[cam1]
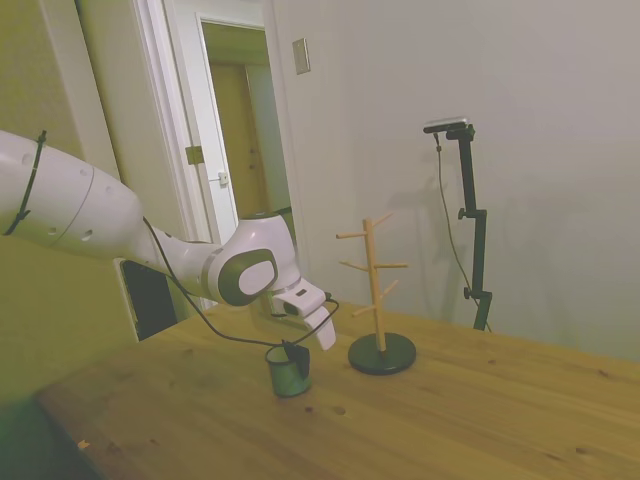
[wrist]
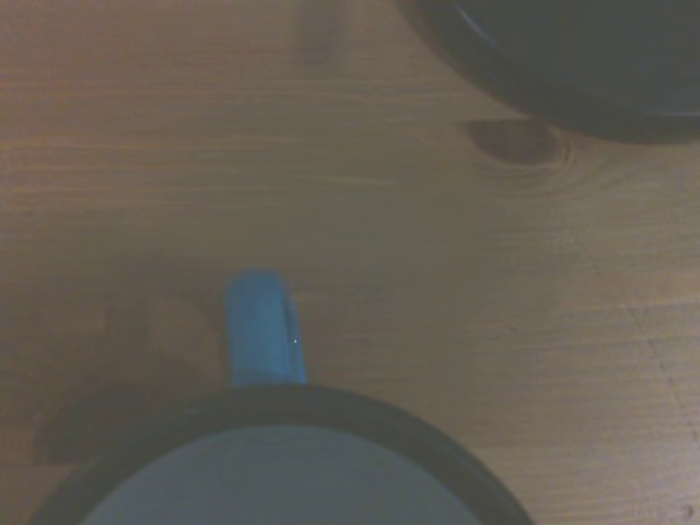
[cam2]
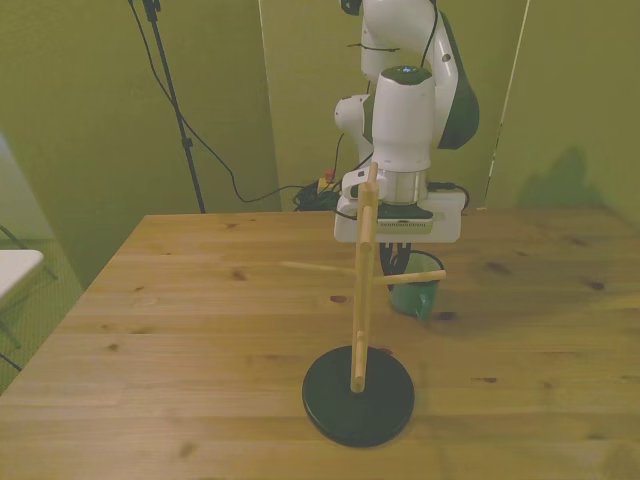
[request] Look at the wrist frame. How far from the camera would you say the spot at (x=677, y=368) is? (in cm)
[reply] 18.7
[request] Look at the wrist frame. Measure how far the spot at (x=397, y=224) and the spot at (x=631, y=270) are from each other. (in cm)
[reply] 6.7
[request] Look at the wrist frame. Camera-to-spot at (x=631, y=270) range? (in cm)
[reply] 19.1
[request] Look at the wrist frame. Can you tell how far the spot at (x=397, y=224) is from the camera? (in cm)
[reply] 19.2
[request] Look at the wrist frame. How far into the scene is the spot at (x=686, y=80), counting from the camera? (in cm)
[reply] 19.0
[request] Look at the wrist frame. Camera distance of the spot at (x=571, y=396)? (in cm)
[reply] 18.5
